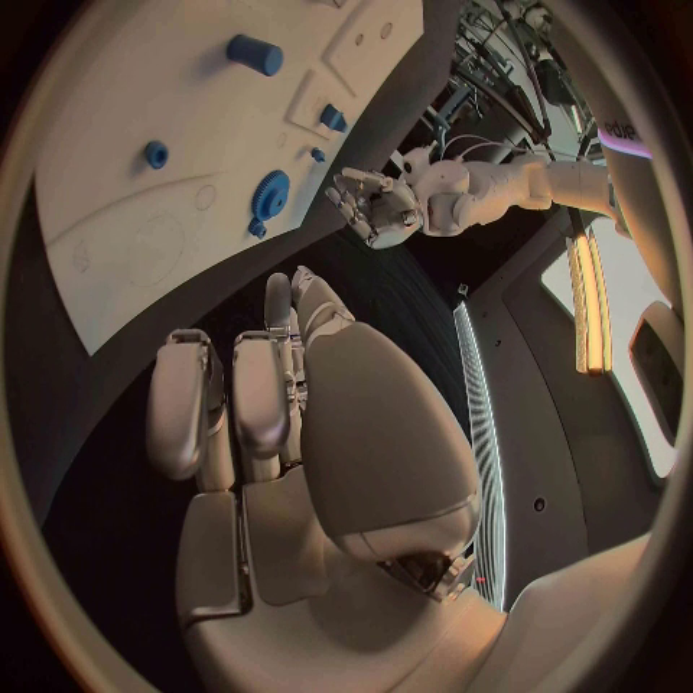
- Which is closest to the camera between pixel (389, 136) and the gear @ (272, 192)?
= gear @ (272, 192)
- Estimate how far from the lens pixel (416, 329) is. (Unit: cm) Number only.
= 163.1
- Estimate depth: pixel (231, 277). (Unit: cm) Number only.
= 29.7
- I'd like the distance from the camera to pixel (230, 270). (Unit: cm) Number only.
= 27.8
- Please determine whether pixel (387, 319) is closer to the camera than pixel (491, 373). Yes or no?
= yes
